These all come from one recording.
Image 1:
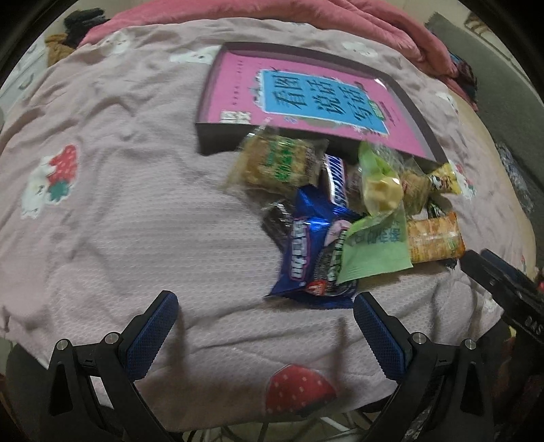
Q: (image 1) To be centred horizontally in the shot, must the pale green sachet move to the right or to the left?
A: Left.
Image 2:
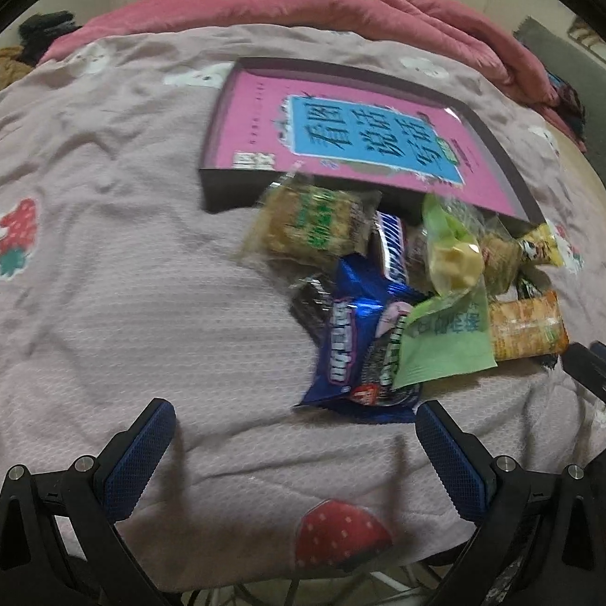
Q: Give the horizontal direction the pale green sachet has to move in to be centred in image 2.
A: Left.
